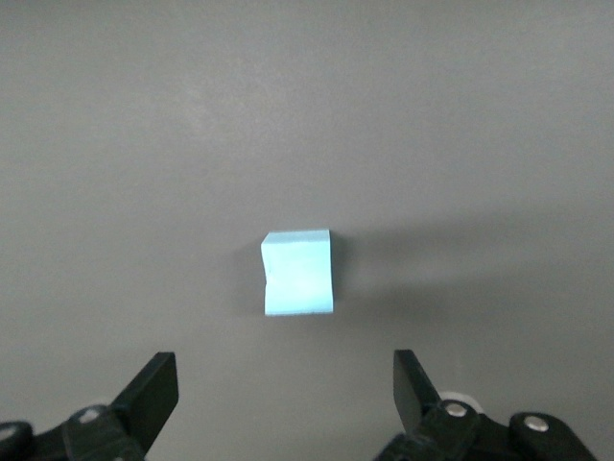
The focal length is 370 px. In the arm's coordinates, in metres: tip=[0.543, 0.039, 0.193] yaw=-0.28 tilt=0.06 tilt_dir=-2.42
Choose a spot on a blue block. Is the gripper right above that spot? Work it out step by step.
Blue block: at (295, 256)
Where the gripper would land: (302, 290)
Gap right in the picture: about -0.006 m
Gap up in the picture: about 0.027 m
Picture right, in the arm's axes = (cos(yaw), sin(yaw)) = (cos(-0.28), sin(-0.28)) = (0.961, -0.276)
Picture up, in the arm's axes = (-sin(yaw), cos(yaw)) = (0.276, 0.961)
Move = gap right * picture right + gap up * picture up = -0.006 * (0.961, -0.276) + 0.027 * (0.276, 0.961) = (0.002, 0.028) m
Target = tip + move = (0.543, 0.039) + (0.002, 0.028) = (0.545, 0.067) m
Length of the move = sqrt(0.002^2 + 0.028^2) = 0.028 m
Lined up (within 0.02 m)? 0.028 >= 0.02, so no
